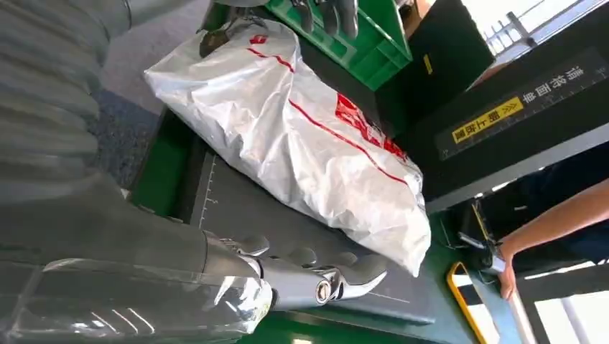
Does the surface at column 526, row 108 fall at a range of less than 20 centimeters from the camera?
no
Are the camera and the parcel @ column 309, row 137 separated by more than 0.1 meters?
yes
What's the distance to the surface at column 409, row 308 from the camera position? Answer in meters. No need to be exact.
It's about 0.40 meters away.
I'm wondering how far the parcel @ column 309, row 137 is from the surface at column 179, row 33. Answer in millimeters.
Just about 1448 millimeters.
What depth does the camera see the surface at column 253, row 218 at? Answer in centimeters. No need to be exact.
30 centimeters, roughly.
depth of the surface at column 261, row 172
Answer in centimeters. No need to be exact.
About 29 centimeters from the camera.
